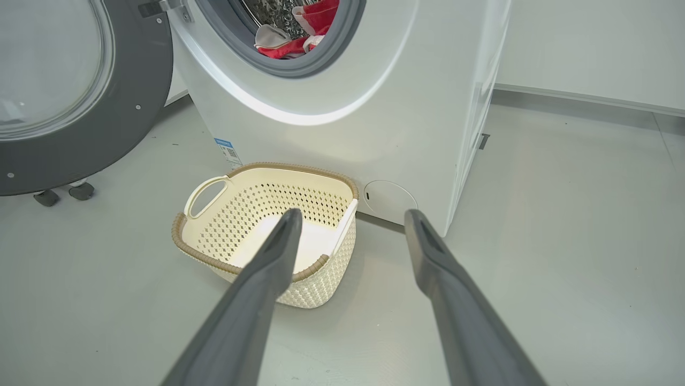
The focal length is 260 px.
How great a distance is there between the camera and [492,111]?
0.830 m

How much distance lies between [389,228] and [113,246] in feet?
2.142

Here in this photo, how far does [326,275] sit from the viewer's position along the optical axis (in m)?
0.387

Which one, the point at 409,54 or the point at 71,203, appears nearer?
the point at 409,54

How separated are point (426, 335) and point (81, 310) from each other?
2.106ft

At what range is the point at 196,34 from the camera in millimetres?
467

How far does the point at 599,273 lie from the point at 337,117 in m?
0.508

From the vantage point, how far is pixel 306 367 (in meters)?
0.378

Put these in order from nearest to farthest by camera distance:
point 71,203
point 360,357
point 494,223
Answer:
point 360,357 < point 494,223 < point 71,203

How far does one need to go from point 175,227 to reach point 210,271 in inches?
6.06

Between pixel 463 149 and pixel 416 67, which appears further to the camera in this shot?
pixel 463 149

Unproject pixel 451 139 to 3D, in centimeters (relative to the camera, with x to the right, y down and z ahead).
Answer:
(14.9, -9.9, 35.5)

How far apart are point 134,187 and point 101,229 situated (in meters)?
0.184

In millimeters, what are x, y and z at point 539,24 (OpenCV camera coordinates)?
(497, -473, 633)

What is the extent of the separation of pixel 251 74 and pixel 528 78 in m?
0.747

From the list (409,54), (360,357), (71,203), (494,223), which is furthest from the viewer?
(71,203)

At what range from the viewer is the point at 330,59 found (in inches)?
15.00

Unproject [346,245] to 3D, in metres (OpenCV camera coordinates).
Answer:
(0.006, 0.052, 0.415)

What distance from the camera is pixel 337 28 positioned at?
34.5 cm

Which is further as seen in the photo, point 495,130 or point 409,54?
point 495,130

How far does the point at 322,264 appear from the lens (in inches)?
13.80

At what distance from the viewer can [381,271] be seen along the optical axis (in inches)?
19.03

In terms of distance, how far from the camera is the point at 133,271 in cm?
54.9
